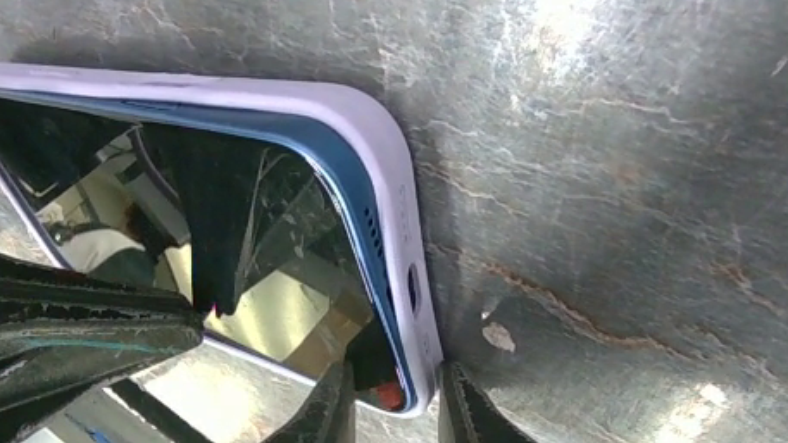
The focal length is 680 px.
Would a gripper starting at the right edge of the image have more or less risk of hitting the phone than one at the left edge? Less.
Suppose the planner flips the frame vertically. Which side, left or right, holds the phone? Left.
